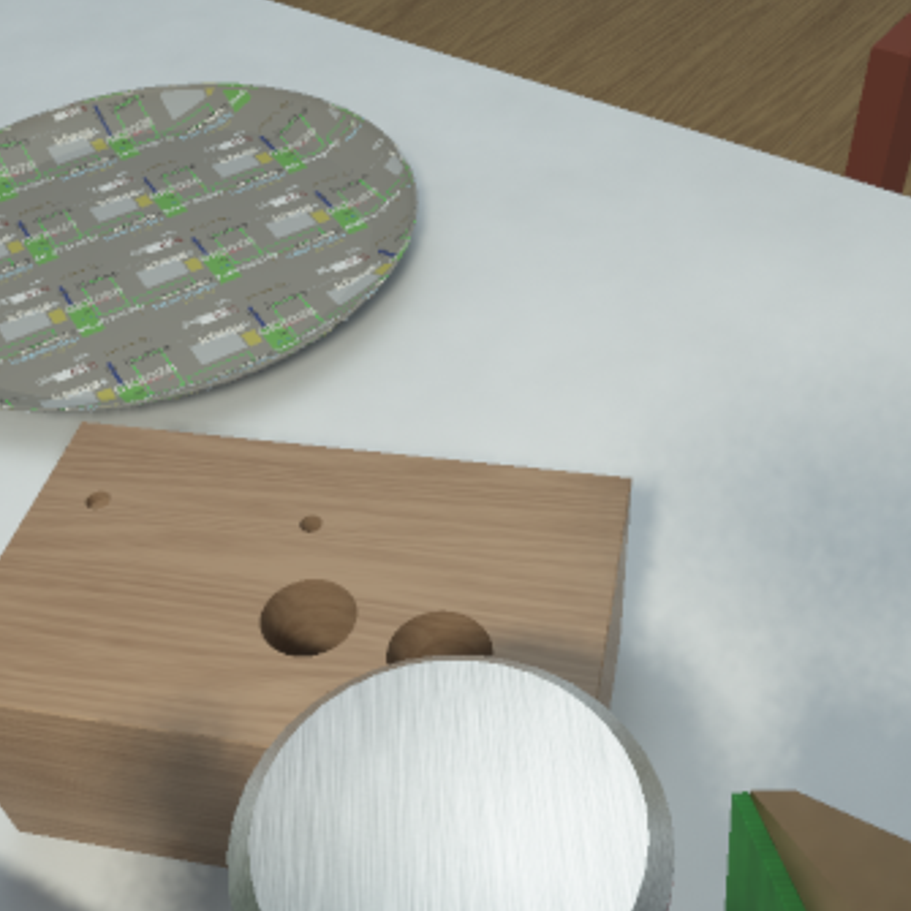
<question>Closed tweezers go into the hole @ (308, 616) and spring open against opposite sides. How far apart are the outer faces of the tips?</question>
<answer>23 millimetres.</answer>
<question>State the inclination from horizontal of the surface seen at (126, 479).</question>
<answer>0 deg.</answer>
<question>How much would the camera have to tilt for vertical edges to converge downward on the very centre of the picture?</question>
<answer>46 deg.</answer>
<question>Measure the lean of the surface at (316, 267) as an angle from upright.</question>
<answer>90 deg.</answer>
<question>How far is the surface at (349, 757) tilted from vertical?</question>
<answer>90 deg.</answer>
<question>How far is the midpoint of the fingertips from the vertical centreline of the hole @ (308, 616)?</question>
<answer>103 millimetres.</answer>
